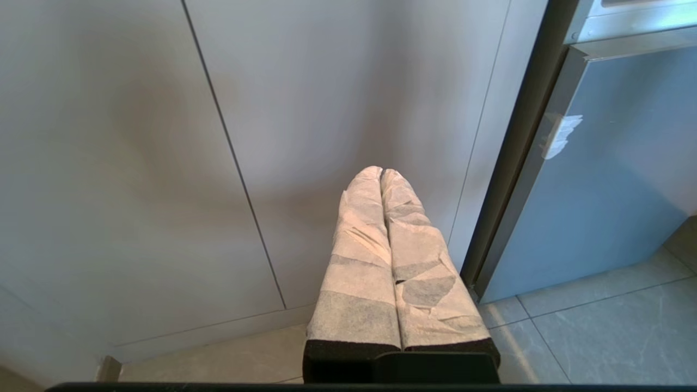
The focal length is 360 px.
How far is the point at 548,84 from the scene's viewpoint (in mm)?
625

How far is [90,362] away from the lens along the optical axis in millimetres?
835

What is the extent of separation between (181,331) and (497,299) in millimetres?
899

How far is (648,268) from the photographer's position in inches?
46.10

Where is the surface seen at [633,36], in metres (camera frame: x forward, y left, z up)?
(0.596, -0.481, 0.271)

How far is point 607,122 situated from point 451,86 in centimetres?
30.8

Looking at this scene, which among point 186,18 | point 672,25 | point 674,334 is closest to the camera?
point 186,18

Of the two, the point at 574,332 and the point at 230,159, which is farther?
the point at 574,332

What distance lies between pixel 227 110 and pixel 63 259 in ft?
1.353

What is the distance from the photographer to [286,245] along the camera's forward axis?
0.778m

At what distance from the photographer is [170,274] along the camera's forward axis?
28.98 inches

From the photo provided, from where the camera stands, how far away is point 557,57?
1.954 feet

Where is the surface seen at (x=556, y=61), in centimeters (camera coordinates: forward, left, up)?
(60.0, -35.5, 23.2)

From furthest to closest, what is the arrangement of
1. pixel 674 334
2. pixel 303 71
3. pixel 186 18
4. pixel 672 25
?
pixel 674 334 → pixel 672 25 → pixel 303 71 → pixel 186 18

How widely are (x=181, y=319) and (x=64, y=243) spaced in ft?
1.148

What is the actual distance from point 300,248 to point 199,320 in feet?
1.124

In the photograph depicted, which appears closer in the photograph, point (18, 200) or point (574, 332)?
point (18, 200)

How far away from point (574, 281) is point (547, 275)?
0.181 m

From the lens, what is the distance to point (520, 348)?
1.021 meters

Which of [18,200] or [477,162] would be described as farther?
[477,162]

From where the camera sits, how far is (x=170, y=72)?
464 millimetres

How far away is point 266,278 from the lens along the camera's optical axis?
0.845 metres

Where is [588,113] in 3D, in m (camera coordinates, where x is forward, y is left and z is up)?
(0.618, -0.422, 0.148)
